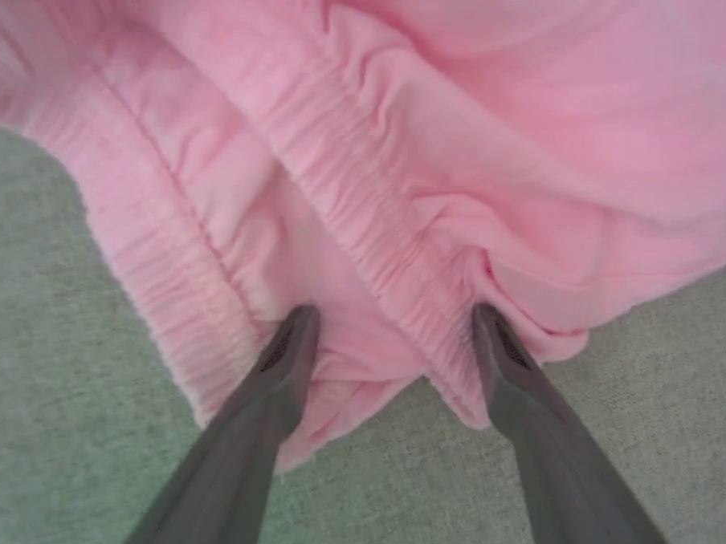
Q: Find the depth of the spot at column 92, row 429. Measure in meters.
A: Estimated at 0.096 m.
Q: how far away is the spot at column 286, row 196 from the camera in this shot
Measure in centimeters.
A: 10.3 cm.
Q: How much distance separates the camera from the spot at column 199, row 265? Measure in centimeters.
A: 9.8 cm or so.
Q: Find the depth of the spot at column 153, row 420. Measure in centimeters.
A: The camera is 9.8 cm from the spot at column 153, row 420.
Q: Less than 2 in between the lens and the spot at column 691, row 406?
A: Nope.
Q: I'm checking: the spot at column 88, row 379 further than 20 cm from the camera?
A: Nope.
